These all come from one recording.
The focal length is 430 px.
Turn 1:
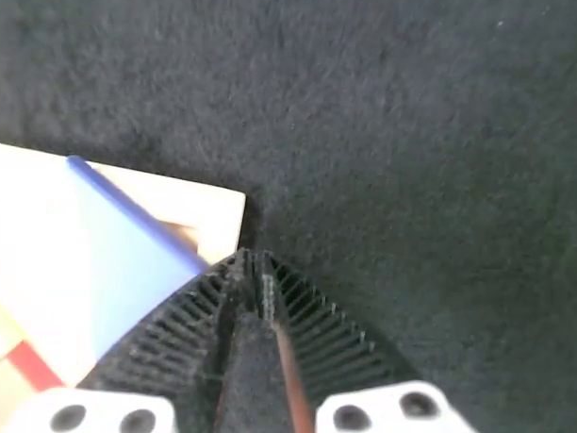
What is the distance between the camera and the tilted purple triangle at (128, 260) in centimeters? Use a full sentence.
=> The camera is separated from the tilted purple triangle at (128, 260) by 12.4 cm.
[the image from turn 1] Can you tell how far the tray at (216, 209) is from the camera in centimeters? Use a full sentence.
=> The range from the camera to the tray at (216, 209) is 12.3 cm.
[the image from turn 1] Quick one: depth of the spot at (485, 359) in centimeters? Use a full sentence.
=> The scene depth at the spot at (485, 359) is 14.1 cm.
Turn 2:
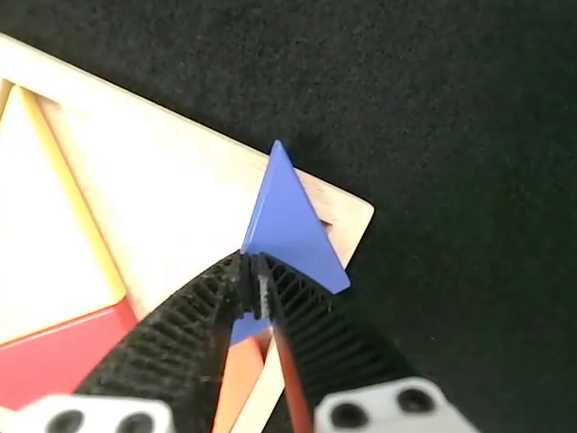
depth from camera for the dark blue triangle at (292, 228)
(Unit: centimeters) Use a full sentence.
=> From the viewpoint of this photo, the dark blue triangle at (292, 228) is 12.9 cm away.
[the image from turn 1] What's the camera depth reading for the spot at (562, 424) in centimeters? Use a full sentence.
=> The spot at (562, 424) lies at roughly 14.9 cm from the camera.
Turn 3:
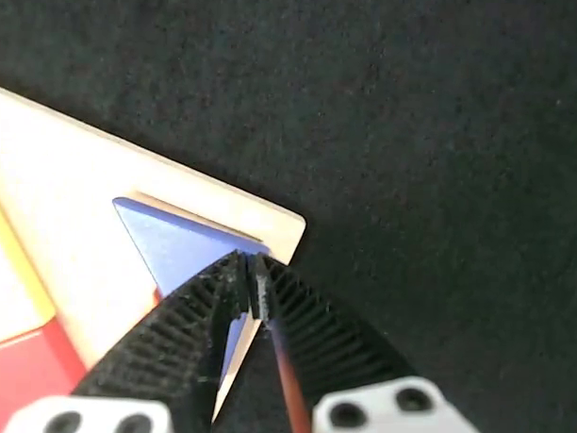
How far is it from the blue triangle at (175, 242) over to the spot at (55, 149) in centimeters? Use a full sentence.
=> The actual distance between the blue triangle at (175, 242) and the spot at (55, 149) is close to 4.3 cm.
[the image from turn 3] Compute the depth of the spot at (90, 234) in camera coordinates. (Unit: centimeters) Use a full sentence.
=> The distance between the camera and the spot at (90, 234) comes out to 13.1 cm.
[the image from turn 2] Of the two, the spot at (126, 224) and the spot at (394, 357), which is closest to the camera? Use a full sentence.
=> Between the spot at (394, 357) and the spot at (126, 224), the nearer to the camera turns out to be the spot at (394, 357).
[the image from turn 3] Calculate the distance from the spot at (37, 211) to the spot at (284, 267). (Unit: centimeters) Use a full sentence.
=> Measured point to point, the spot at (37, 211) and the spot at (284, 267) are 7.7 cm apart.
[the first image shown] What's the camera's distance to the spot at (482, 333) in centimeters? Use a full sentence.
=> Seen from the camera, the spot at (482, 333) lies at a depth of 13.8 cm.
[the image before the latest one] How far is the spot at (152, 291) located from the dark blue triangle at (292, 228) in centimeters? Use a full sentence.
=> The direct distance between the spot at (152, 291) and the dark blue triangle at (292, 228) works out to 5.3 cm.
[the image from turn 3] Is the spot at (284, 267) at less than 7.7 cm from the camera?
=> Nope
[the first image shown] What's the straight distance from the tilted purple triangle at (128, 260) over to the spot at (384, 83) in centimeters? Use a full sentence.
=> The distance from the tilted purple triangle at (128, 260) to the spot at (384, 83) is 8.8 cm.
